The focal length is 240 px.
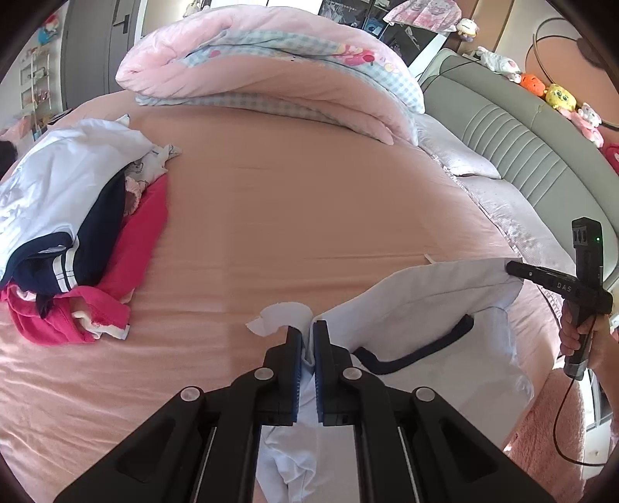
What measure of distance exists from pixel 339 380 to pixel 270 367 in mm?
26

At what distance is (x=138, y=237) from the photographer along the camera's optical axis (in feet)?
0.690

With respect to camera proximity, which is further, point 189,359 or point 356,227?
point 356,227

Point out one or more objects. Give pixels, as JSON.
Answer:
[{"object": "pale blue garment", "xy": [426, 305]}]

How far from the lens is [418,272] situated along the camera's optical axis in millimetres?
192

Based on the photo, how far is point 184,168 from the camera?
0.342 m

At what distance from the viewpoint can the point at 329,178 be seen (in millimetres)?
423

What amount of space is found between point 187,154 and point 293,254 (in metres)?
0.296

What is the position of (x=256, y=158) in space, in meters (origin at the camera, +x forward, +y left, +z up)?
(0.409, 0.093, 0.200)

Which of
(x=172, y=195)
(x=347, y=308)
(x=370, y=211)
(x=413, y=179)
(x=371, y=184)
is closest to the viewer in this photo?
(x=347, y=308)

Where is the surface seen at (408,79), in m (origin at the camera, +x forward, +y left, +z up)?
(0.536, -0.327, 0.592)

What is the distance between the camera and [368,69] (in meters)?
0.504

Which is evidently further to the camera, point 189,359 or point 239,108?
point 239,108

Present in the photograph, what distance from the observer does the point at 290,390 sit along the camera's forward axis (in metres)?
0.072

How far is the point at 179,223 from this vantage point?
0.271m

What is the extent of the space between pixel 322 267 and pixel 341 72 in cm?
55.5

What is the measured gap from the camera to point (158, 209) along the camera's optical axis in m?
0.250

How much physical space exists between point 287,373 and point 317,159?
1.512 feet
